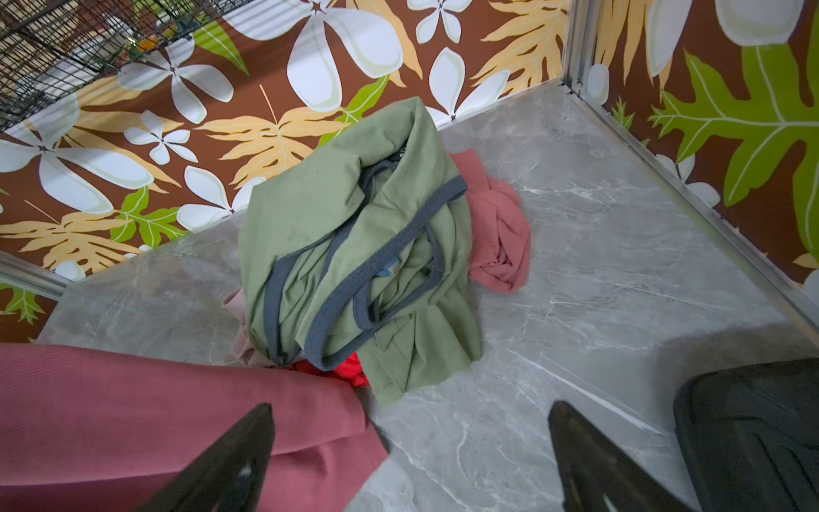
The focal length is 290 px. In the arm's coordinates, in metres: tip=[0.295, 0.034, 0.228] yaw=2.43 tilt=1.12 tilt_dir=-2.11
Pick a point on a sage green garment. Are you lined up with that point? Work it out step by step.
Sage green garment: at (425, 345)
Spot straight below the gripper: (483, 454)
Error right in the image ~ -0.040 m
Error up in the image ~ 0.087 m
Image right, in the arm's axes = (cos(yaw), sin(yaw)) = (cos(2.43), sin(2.43)) = (-0.757, 0.653)
Image up, in the arm's axes = (-sin(yaw), cos(yaw)) = (-0.653, -0.757)
Move = error right * image right + error up * image up = -0.040 * (-0.757, 0.653) + 0.087 * (-0.653, -0.757) = (-0.027, -0.092) m
Goal = tip + move = (0.295, 0.034) + (-0.027, -0.092) = (0.268, -0.058) m
Length of the move = sqrt((-0.027)**2 + (-0.092)**2) = 0.096 m
Lined up (within 0.02 m)? 0.096 >= 0.02, so no
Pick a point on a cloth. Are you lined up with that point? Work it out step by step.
Cloth: at (501, 231)
Spot straight below the gripper: (483, 454)
Error right in the image ~ 0.058 m
Error up in the image ~ 0.210 m
Image right, in the arm's axes = (cos(yaw), sin(yaw)) = (cos(2.43), sin(2.43)) = (-0.757, 0.653)
Image up, in the arm's axes = (-sin(yaw), cos(yaw)) = (-0.653, -0.757)
Move = error right * image right + error up * image up = 0.058 * (-0.757, 0.653) + 0.210 * (-0.653, -0.757) = (-0.181, -0.121) m
Goal = tip + move = (0.295, 0.034) + (-0.181, -0.121) = (0.114, -0.087) m
Length of the move = sqrt((-0.181)**2 + (-0.121)**2) = 0.218 m
Lined up (within 0.02 m)? 0.218 >= 0.02, so no
